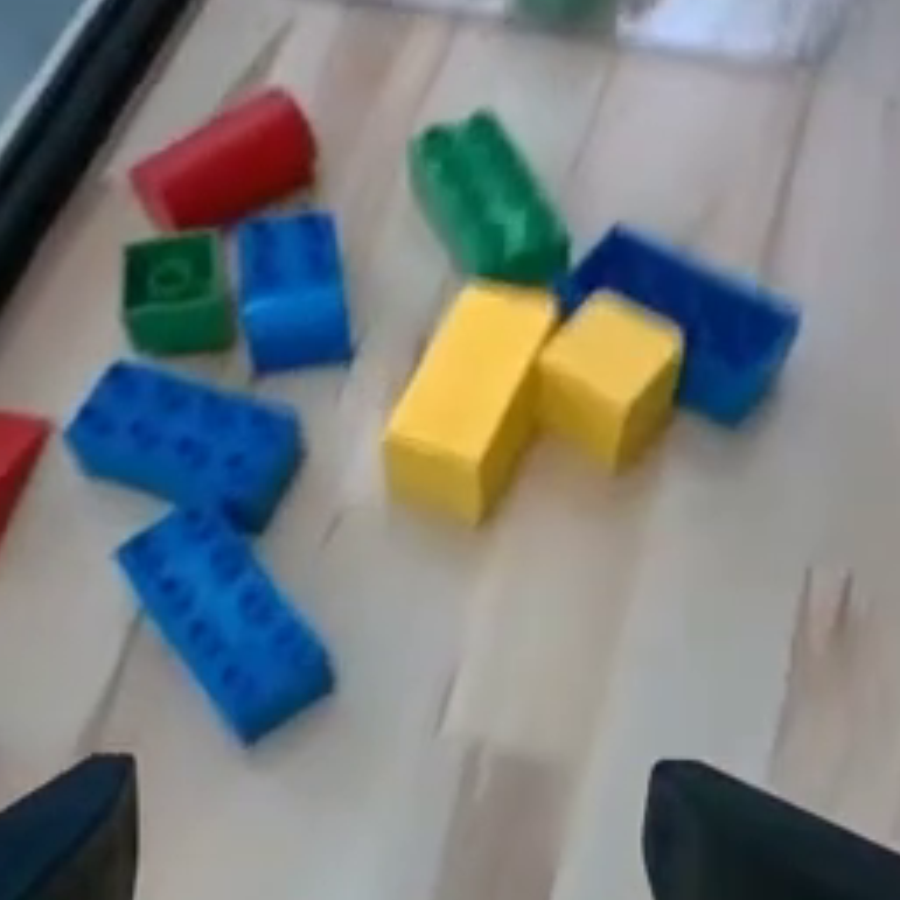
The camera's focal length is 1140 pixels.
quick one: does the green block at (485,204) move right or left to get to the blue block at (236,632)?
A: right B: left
B
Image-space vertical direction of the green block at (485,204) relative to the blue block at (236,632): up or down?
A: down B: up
B
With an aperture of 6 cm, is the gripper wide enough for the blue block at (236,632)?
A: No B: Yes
B
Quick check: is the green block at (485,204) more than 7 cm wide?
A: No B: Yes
A
